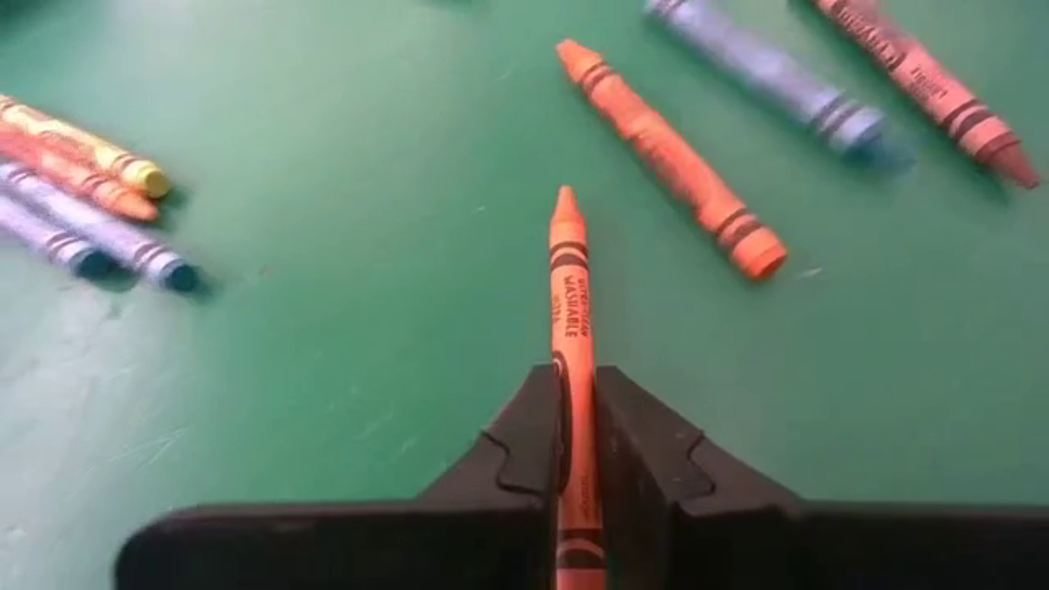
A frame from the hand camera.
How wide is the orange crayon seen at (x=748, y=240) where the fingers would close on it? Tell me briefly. Somewhere near 0.010 metres.
